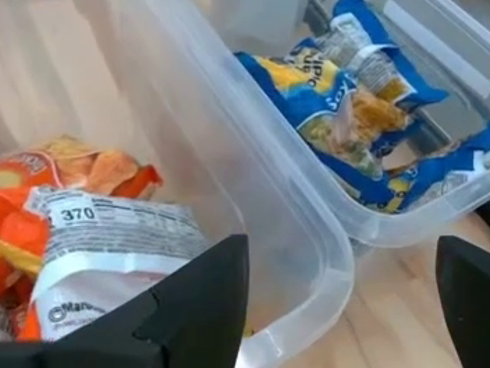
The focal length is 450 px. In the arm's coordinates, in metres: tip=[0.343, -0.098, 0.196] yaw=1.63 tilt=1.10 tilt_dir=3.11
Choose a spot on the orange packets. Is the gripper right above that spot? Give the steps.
Orange packets: at (17, 239)
Spot straight below the gripper: (304, 344)
Error right in the picture: about -0.115 m
Error up in the picture: about 0.044 m
Picture right, in the arm's axes = (cos(yaw), sin(yaw)) = (cos(1.63), sin(1.63)) = (-0.059, 0.998)
Picture up, in the arm's axes = (-sin(yaw), cos(yaw)) = (-0.998, -0.059)
Move = error right * picture right + error up * picture up = -0.115 * (-0.059, 0.998) + 0.044 * (-0.998, -0.059) = (-0.037, -0.117) m
New position = tip + move = (0.343, -0.098) + (-0.037, -0.117) = (0.306, -0.215) m
Distance to move = sqrt((-0.037)^2 + (-0.117)^2) = 0.123 m
Lined up (within 0.02 m)? 0.123 >= 0.02, so no
